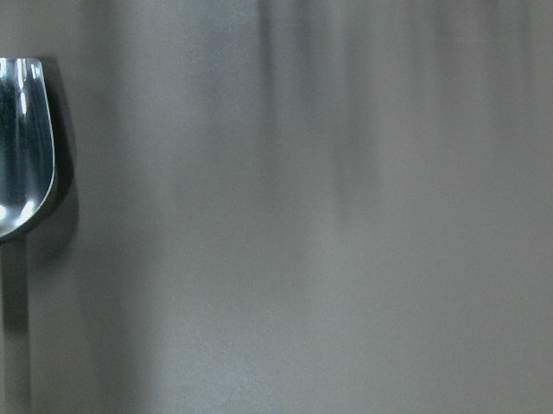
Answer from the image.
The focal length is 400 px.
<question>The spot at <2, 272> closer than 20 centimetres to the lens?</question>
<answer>No</answer>
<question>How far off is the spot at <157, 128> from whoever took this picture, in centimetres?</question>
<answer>Close to 32.3 centimetres.</answer>
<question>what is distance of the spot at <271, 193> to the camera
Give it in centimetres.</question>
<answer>Close to 33.1 centimetres.</answer>
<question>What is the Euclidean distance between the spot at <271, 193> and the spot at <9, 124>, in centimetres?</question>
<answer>I get 20.3 centimetres.</answer>
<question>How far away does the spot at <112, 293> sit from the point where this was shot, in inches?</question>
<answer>I'd estimate 12.5 inches.</answer>
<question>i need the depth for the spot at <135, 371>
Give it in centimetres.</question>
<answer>I'd say 31.7 centimetres.</answer>
